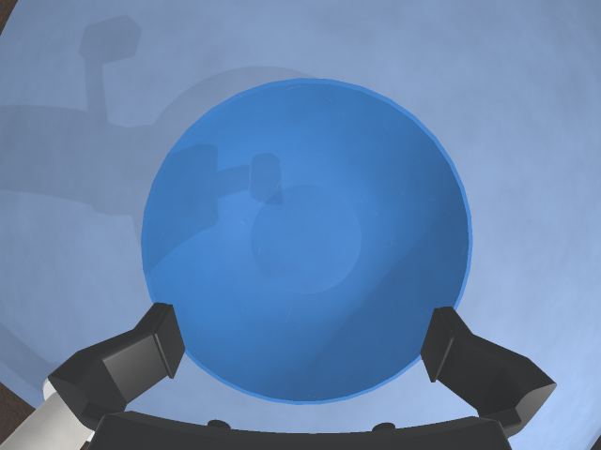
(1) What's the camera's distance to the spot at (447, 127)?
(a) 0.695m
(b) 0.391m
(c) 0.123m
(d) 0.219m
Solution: (d)
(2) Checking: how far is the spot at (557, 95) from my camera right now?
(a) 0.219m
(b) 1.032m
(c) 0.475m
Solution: (a)
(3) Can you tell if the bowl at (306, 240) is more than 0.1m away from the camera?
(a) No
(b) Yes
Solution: (b)
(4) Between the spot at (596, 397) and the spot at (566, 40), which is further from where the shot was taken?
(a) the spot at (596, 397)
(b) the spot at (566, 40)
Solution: (a)
